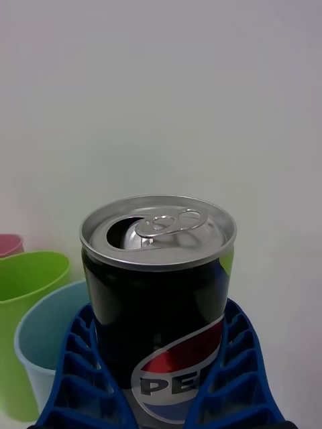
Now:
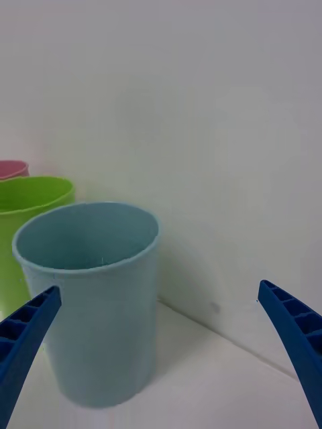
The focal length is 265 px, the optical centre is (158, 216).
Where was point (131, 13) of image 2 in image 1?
[113, 105]
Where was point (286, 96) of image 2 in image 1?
[260, 170]
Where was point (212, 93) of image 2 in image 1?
[193, 169]
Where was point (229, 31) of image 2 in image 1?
[202, 119]
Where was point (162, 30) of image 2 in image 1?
[142, 118]
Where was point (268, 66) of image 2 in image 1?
[240, 146]
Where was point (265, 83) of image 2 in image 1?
[240, 160]
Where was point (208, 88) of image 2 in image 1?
[190, 165]
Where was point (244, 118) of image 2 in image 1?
[226, 190]
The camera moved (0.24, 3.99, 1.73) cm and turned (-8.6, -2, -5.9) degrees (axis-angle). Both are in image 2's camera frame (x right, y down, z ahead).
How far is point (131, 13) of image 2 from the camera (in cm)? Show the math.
Same point in image 1: (113, 105)
Lens distortion: too large to triangulate
Depth ≈ 33.5 cm
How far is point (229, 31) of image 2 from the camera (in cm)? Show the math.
Same point in image 1: (202, 119)
Lens distortion: too large to triangulate
Depth ≈ 27.4 cm
